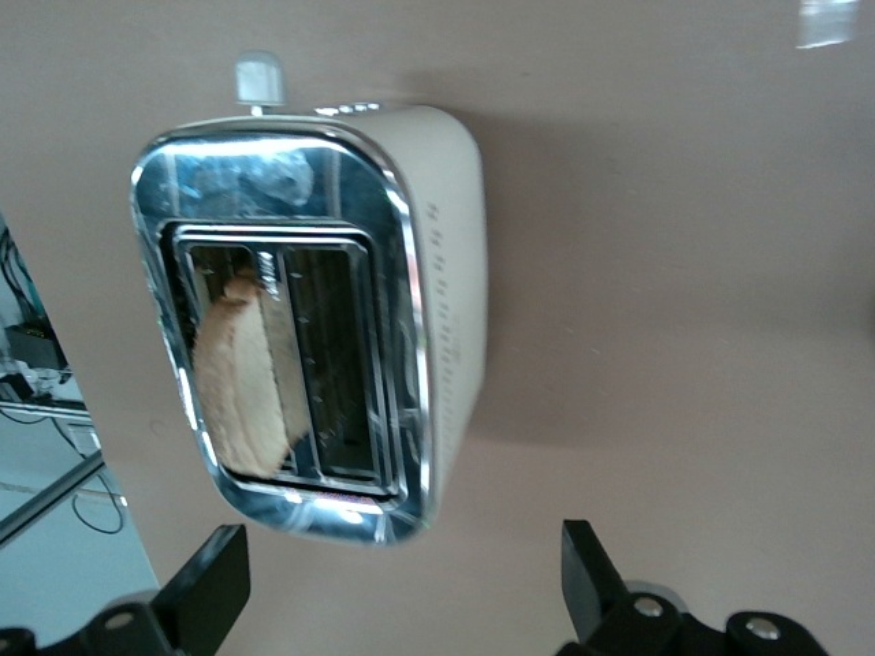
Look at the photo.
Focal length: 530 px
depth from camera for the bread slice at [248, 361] Approximately 10.0 in
